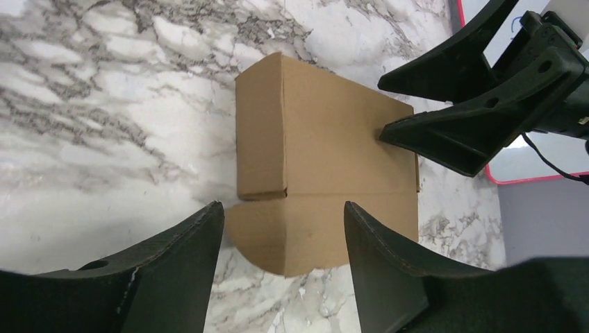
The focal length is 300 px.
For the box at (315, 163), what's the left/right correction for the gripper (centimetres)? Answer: right: 2.0 centimetres
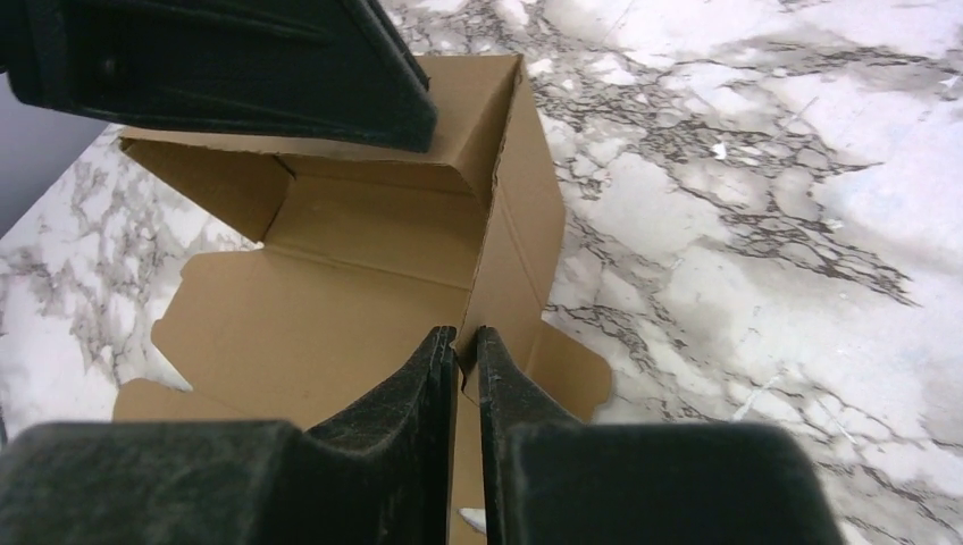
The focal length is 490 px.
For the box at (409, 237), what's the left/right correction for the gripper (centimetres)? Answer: left: 3.3 centimetres
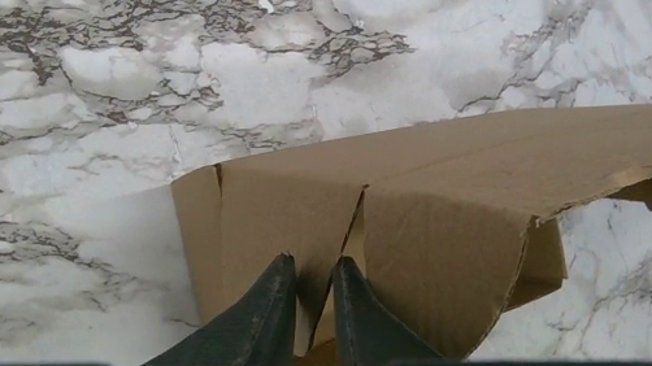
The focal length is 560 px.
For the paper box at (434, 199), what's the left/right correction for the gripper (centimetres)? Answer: right: 2.6 centimetres
